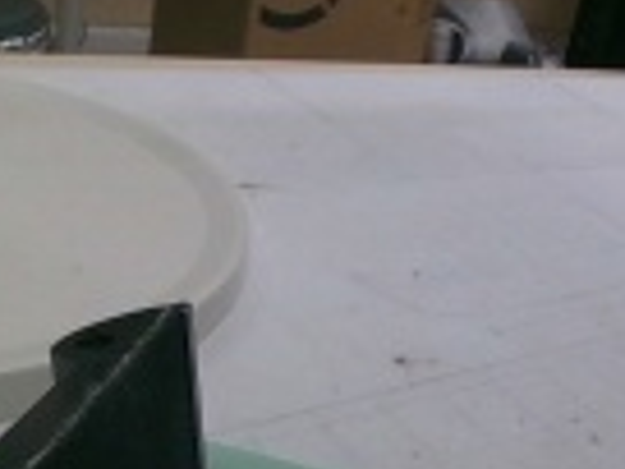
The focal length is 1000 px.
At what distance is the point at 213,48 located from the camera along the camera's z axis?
2001 mm

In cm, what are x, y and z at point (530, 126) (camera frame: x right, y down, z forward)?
(11.6, -5.7, 52.4)

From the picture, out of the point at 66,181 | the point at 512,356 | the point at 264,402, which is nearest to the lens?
the point at 264,402

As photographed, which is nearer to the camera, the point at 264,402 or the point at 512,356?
the point at 264,402

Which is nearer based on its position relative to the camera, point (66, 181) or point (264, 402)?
point (264, 402)

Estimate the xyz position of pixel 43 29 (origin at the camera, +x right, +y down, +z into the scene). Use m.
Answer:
(-0.326, -0.251, 1.334)

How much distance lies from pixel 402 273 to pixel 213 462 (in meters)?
0.132

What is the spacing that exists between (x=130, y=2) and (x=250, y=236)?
2543 mm

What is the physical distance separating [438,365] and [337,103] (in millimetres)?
224

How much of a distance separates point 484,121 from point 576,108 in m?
0.090

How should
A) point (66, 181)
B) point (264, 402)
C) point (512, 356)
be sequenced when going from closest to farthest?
point (264, 402) → point (512, 356) → point (66, 181)

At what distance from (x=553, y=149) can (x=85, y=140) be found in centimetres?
23.8

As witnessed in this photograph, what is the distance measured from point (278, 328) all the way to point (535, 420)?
79 millimetres

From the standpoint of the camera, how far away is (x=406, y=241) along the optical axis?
364 millimetres

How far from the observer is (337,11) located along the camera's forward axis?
2065 mm

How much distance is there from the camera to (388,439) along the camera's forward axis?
25.3 centimetres

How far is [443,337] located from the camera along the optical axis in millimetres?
305

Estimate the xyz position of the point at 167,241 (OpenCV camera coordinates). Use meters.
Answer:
(-0.042, 0.003, 0.308)

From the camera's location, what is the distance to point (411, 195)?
0.405m

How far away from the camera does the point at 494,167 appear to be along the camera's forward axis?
0.453 meters

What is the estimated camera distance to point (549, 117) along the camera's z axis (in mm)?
548

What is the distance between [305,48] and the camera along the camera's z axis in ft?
6.730
